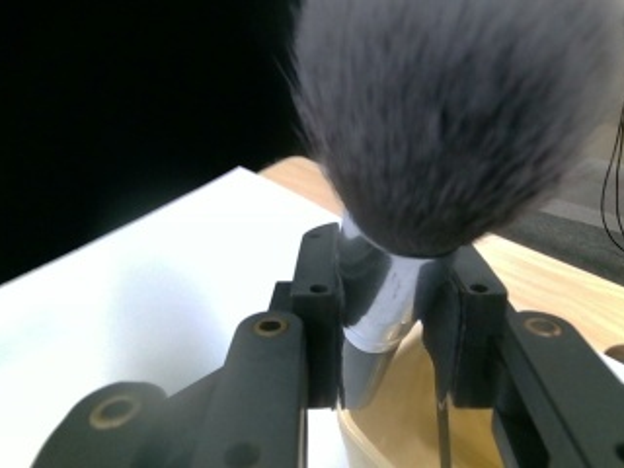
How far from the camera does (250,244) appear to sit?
0.495 m

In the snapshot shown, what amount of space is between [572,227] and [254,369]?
5.319ft

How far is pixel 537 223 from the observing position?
1.458 meters

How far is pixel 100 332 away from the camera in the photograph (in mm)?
426

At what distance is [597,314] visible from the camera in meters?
0.353

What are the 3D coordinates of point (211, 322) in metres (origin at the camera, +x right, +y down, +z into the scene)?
(-0.094, 0.084, 0.407)

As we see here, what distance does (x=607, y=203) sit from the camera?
1303 mm

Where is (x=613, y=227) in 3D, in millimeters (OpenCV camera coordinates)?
(1008, -23, 1340)

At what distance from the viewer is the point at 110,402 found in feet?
0.193

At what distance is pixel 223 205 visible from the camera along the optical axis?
57.6 cm

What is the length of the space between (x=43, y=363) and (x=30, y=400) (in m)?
0.040

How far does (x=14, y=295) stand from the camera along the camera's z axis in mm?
501

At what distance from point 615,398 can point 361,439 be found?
148 millimetres

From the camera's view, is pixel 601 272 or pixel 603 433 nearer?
pixel 603 433

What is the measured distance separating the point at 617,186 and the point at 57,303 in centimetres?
146.0

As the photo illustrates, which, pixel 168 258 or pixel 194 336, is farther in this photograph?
pixel 168 258

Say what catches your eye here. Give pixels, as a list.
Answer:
- cream cup (389,429)

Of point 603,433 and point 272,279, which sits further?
point 272,279
